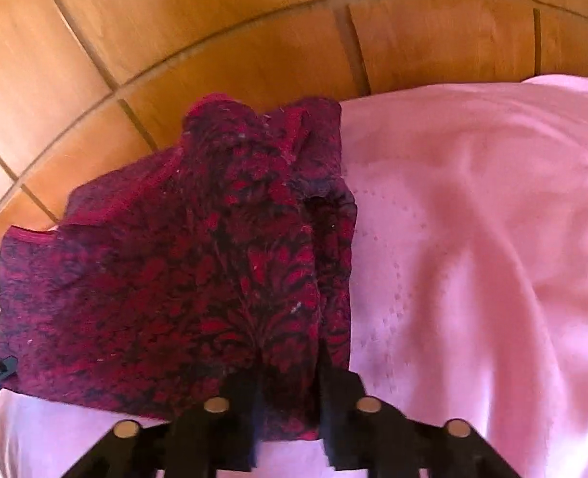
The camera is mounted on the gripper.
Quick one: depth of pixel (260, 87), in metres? 0.461 metres or so.
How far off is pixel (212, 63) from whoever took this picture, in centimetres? The depth is 42.7 centimetres.
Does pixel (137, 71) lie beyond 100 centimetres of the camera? No
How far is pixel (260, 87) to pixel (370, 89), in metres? The distance is about 0.184 metres.
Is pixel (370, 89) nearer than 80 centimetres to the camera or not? Yes
